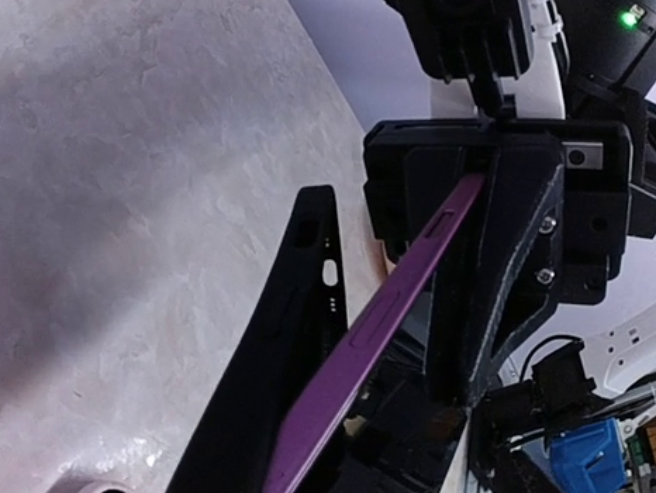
How much further away from here is the spot at [103, 468] than the spot at [560, 147] (centimetres)? Round it. Answer: Close to 3 cm.
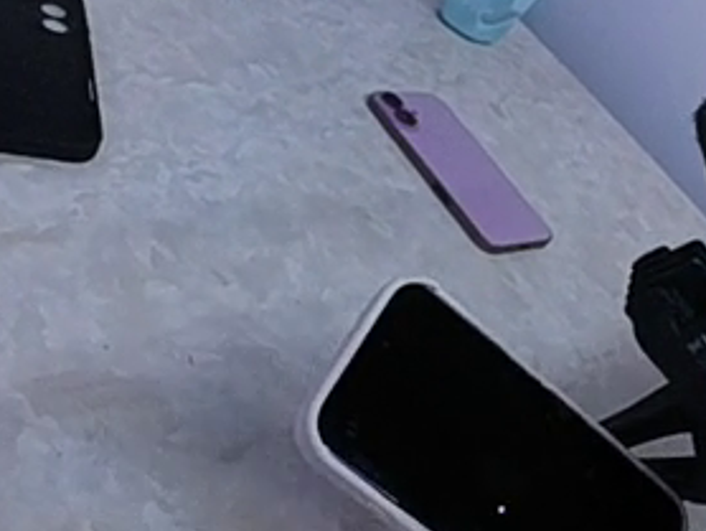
How much further away from here is the spot at [311, 527] than the spot at [399, 517] (centimetres)? Round it. Answer: Close to 8 cm.
